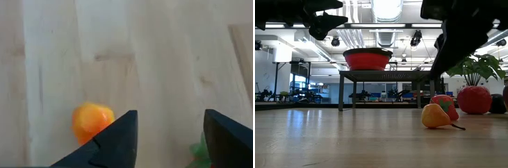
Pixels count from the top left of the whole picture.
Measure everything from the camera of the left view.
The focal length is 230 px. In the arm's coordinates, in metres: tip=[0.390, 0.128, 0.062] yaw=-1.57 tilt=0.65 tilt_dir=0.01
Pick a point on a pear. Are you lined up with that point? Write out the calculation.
Pear: at (92, 121)
Going straight down, the gripper lands at: (168, 133)
Offset right in the picture: about -0.053 m
Offset up in the picture: about 0.005 m
Picture right, in the arm's axes = (cos(yaw), sin(yaw)) = (cos(-1.57), sin(-1.57)) = (0.001, -1.000)
Picture up, in the arm's axes = (-sin(yaw), cos(yaw)) = (1.000, 0.001)
Move = offset right * picture right + offset up * picture up = -0.053 * (0.001, -1.000) + 0.005 * (1.000, 0.001) = (0.005, 0.053) m
Goal = tip + move = (0.390, 0.128) + (0.005, 0.053) = (0.395, 0.181) m
Distance to move = sqrt(0.005^2 + 0.053^2) = 0.053 m
Lined up (within 0.02 m)? 0.053 >= 0.02, so no
